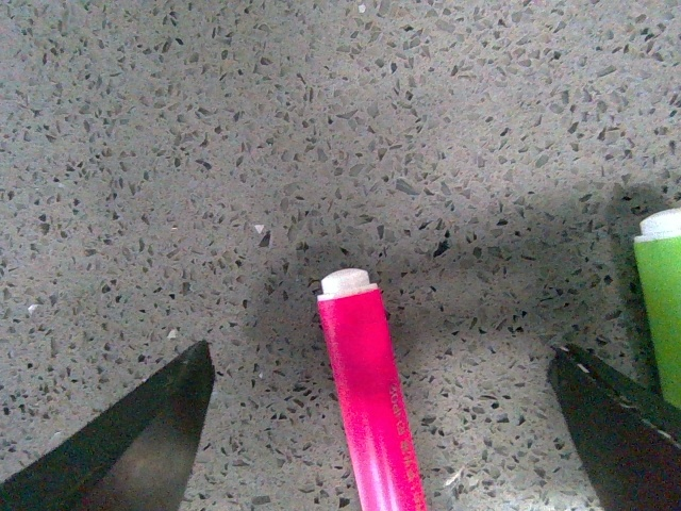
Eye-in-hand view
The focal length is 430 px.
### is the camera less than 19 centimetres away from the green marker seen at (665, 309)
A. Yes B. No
A

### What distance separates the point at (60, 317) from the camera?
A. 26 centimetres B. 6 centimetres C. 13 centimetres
C

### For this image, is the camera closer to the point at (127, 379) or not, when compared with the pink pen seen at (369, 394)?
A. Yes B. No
B

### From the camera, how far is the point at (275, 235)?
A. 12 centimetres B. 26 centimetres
A

